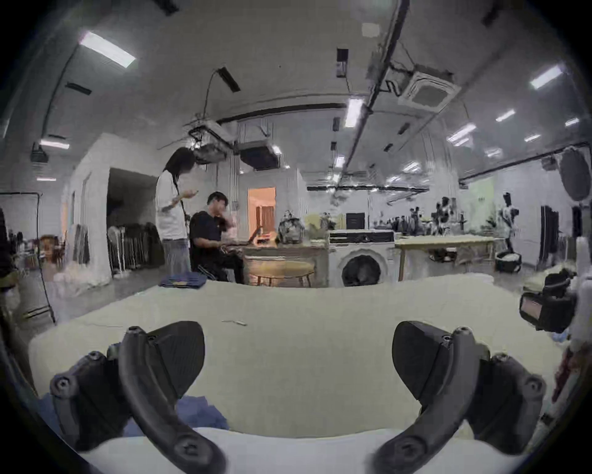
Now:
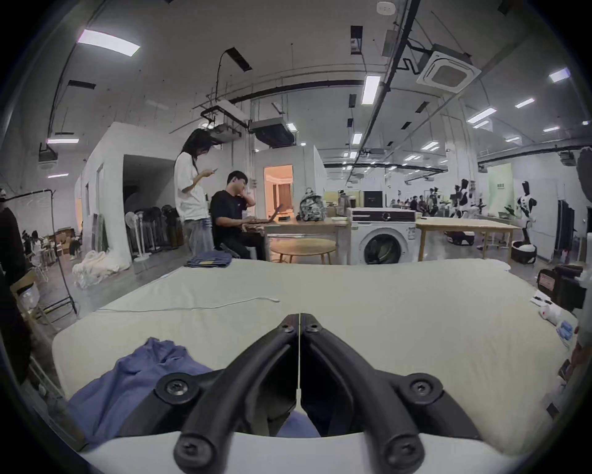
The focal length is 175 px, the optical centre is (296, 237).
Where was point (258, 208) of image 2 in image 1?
[241, 230]
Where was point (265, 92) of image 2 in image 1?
[251, 113]
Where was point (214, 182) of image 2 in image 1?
[196, 202]
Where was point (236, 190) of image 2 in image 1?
[216, 211]
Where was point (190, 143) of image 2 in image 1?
[173, 161]
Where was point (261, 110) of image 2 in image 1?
[248, 132]
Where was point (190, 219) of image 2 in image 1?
[168, 238]
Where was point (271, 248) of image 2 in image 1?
[249, 270]
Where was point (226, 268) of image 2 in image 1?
[199, 290]
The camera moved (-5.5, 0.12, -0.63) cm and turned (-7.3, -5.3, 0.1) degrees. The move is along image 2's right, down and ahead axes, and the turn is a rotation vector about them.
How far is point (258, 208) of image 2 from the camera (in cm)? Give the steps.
In image 1: (241, 230)
Lens distortion: small
Without the rotation = (241, 230) rotated by (7.3, 5.3, -0.1) degrees = (258, 208)
Parallax in x = 258 - 258 = 0 px, too small to triangulate
Depth ≈ 677.7 cm
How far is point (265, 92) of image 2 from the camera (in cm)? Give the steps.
In image 1: (251, 113)
Lens distortion: too large to triangulate
Depth ≈ 320.3 cm
